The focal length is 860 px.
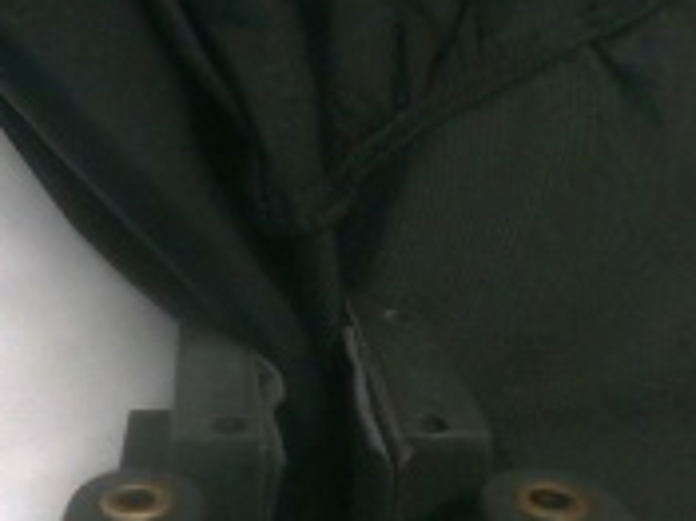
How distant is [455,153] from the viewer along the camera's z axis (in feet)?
0.44

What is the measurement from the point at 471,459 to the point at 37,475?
6.4cm

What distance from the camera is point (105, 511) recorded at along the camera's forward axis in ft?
0.21

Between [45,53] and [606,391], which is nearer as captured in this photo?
[45,53]

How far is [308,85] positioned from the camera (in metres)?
0.11

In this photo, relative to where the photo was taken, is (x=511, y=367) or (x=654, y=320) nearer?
(x=511, y=367)

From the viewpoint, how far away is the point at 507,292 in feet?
0.43

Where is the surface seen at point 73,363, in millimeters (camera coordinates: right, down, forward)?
(-37, 14, 112)

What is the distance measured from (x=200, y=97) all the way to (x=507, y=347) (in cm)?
5.9

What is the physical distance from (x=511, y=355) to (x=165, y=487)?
0.07m

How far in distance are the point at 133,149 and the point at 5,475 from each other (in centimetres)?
5.1

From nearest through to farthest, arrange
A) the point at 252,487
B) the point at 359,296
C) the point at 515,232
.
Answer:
the point at 252,487, the point at 359,296, the point at 515,232

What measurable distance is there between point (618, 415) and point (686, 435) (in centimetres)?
1.8

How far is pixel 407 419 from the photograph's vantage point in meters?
0.08

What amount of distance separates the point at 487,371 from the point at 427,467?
0.05 metres

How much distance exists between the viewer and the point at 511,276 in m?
0.13

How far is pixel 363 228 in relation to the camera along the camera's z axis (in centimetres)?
12.1

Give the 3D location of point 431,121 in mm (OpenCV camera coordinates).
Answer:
(12, -20, 132)

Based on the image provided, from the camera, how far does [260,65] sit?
104 millimetres

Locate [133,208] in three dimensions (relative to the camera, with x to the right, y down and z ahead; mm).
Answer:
(-23, -6, 89)

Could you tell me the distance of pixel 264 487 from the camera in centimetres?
7.6

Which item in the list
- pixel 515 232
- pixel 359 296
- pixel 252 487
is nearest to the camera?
pixel 252 487
